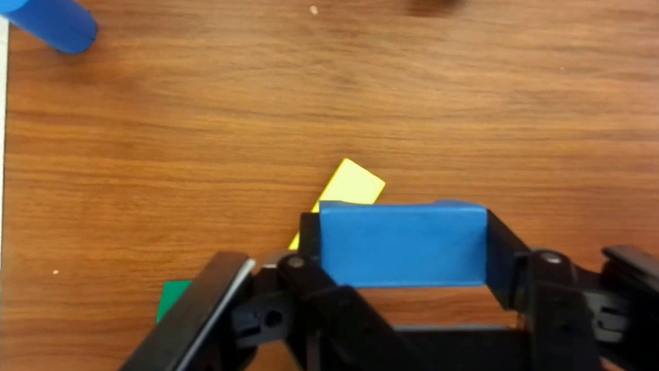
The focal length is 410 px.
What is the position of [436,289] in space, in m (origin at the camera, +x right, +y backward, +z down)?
(0.070, -0.270, 0.068)

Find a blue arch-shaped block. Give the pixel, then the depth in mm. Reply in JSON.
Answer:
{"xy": [402, 245], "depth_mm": 154}

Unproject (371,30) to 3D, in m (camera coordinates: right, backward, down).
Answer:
(0.027, -0.269, -0.100)

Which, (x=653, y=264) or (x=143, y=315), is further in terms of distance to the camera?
(x=143, y=315)

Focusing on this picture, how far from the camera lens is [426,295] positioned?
0.270m

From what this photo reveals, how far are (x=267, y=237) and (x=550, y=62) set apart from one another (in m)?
0.219

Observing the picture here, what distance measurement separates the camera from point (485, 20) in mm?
271

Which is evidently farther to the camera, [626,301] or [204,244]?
[204,244]

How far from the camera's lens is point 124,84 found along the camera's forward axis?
263 mm

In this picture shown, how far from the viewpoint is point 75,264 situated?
0.859 ft

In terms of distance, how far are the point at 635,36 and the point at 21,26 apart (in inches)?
14.50

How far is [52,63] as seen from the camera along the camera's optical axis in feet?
0.855

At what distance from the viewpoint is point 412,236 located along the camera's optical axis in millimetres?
154

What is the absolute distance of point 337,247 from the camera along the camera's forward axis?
152 mm

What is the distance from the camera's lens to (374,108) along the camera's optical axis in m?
0.269

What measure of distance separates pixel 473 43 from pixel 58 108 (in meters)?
0.268

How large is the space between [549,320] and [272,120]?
208 mm

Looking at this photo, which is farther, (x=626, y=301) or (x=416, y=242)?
(x=416, y=242)
